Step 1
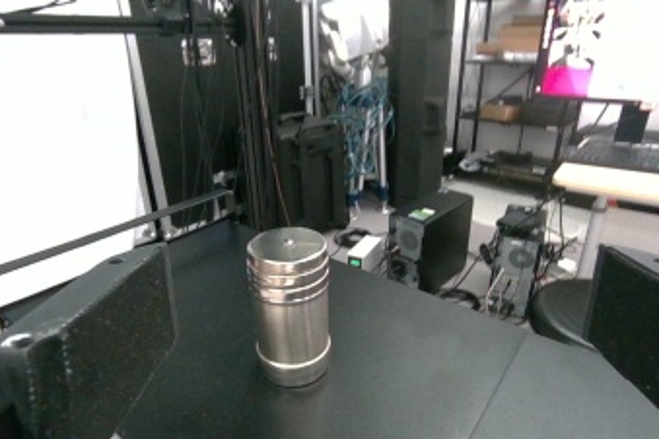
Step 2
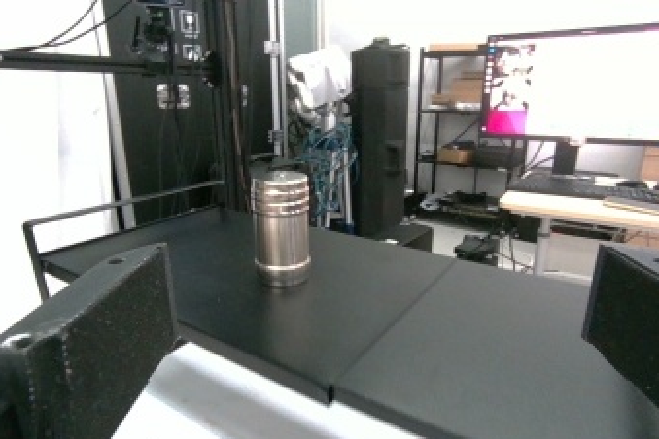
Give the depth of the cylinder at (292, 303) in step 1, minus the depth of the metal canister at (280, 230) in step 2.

-91 millimetres

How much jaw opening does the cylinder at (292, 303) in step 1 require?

37 millimetres

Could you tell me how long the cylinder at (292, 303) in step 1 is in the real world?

86 millimetres

